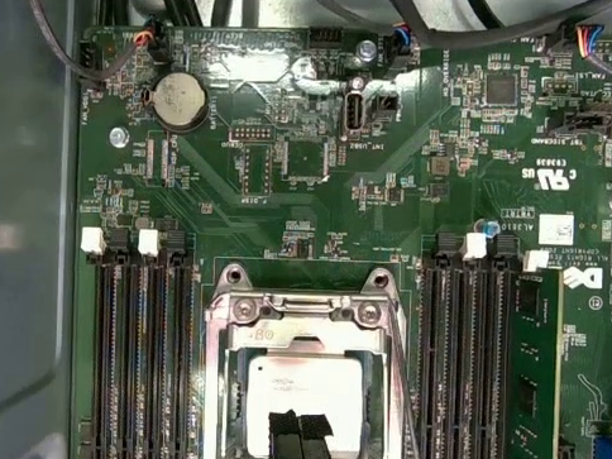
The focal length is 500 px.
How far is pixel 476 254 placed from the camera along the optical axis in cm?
17.7

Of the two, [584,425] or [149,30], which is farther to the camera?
[584,425]

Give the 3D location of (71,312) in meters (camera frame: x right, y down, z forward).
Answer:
(-0.090, 0.032, 0.185)

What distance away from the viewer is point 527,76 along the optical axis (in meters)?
0.20

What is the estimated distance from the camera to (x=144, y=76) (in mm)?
191

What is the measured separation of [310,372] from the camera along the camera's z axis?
183mm

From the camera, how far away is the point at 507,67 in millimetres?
198

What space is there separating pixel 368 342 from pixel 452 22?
5.27 inches

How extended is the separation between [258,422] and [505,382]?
0.09 metres

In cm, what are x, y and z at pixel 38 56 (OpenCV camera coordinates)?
(-9.1, -5.9, 16.3)

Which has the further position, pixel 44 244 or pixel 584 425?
pixel 584 425

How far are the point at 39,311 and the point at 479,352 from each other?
161 millimetres

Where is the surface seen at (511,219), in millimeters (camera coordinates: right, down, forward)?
(78, -4, 197)

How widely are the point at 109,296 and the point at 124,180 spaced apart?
0.148 ft

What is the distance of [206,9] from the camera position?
209mm

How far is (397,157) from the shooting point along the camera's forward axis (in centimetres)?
19.5

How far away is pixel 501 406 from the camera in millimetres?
190

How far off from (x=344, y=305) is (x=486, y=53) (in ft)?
0.36

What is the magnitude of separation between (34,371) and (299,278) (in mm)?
99

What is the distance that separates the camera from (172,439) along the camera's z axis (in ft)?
0.61

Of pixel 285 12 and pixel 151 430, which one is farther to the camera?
pixel 285 12
